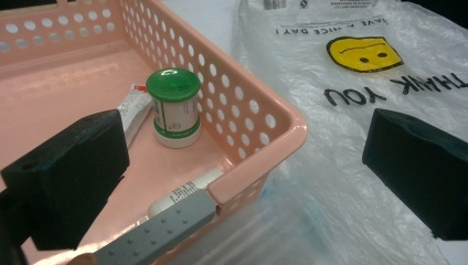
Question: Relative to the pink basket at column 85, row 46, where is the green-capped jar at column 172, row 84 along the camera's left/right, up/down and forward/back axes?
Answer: right 131 mm, down 66 mm, back 104 mm

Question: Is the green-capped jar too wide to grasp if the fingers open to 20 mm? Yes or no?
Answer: yes

